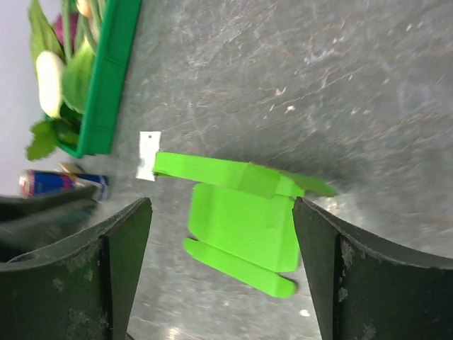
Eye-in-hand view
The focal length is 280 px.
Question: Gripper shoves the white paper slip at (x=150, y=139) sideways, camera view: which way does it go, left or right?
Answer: left

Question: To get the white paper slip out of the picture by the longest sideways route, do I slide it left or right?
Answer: right

